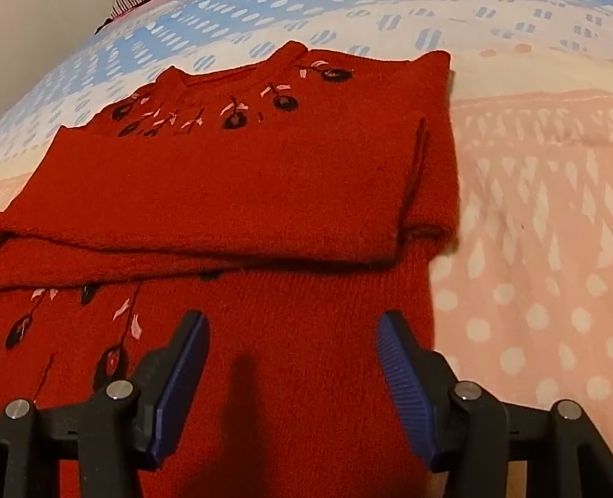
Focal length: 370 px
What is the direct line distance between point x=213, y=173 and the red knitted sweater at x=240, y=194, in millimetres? Just about 35 mm.
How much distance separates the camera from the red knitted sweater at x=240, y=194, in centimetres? It's about 19.2 cm away.
